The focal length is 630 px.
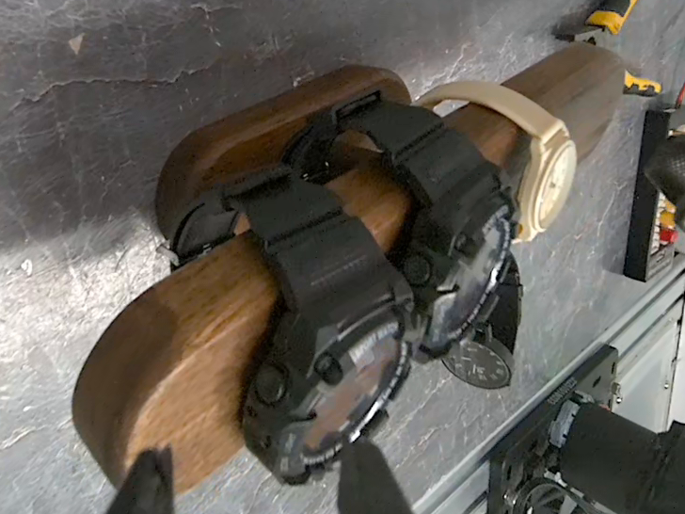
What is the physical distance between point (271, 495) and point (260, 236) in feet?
0.643

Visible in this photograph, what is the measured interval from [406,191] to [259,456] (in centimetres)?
7.6

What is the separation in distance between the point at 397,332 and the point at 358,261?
0.059 ft

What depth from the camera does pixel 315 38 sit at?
25.6cm

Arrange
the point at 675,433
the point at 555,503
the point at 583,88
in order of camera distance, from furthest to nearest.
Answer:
the point at 555,503 → the point at 675,433 → the point at 583,88

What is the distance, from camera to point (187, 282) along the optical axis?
0.144 meters

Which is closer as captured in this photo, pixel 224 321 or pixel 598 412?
pixel 224 321

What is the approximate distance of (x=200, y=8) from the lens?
0.686ft

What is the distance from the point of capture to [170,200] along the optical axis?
8.44 inches

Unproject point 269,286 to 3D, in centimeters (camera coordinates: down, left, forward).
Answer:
(0.6, 1.8, 14.9)

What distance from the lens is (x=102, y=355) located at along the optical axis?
13.6 centimetres

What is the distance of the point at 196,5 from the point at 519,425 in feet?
1.346

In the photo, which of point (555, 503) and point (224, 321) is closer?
point (224, 321)

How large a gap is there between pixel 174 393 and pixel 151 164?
100 millimetres

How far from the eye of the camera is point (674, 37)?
22.81 inches

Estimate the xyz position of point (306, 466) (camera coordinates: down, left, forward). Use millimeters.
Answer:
(45, 10, 162)

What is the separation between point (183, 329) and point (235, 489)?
0.178 metres

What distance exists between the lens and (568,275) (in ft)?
1.720

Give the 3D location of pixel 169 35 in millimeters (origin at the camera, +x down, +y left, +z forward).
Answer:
(-71, 59, 203)

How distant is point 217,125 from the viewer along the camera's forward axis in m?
0.225

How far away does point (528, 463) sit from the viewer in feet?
1.722

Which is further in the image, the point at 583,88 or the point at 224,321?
the point at 583,88

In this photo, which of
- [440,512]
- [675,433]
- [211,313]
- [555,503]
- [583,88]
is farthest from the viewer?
[555,503]
